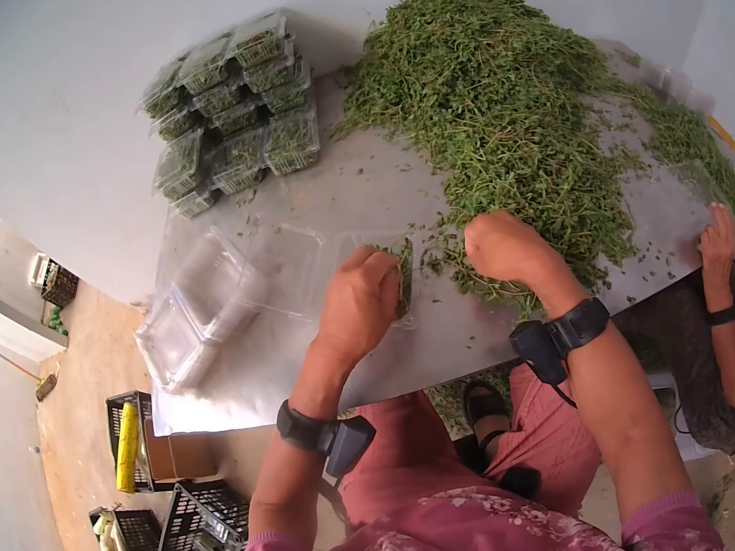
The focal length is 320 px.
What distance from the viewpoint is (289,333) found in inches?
17.53

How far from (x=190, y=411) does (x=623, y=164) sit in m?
0.89

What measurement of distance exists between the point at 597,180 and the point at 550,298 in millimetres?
312

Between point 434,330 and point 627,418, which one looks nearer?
point 627,418

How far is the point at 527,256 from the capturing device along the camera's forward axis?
0.27 meters

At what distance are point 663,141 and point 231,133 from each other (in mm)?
967

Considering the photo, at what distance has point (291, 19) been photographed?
566 millimetres

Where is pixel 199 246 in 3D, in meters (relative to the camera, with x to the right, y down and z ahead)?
(-0.262, -0.045, 0.450)

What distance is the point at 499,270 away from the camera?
299 mm

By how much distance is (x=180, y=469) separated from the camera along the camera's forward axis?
0.95m

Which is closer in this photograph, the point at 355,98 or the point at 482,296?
the point at 482,296

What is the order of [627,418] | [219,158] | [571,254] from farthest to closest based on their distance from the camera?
[219,158]
[571,254]
[627,418]

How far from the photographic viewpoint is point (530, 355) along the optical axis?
27.0cm

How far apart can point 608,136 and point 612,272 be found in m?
0.35

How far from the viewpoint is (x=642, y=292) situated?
1.124ft

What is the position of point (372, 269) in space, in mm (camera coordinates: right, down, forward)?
(5, -6, 313)

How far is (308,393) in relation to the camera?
296mm

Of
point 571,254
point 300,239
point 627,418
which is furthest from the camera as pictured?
point 300,239

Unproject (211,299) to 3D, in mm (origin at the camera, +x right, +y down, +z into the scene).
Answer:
(-238, 35, 449)

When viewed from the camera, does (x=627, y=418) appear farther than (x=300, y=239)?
No

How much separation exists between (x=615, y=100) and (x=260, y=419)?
1005 millimetres

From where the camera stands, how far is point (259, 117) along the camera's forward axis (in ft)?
1.98

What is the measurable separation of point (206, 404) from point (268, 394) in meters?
0.12
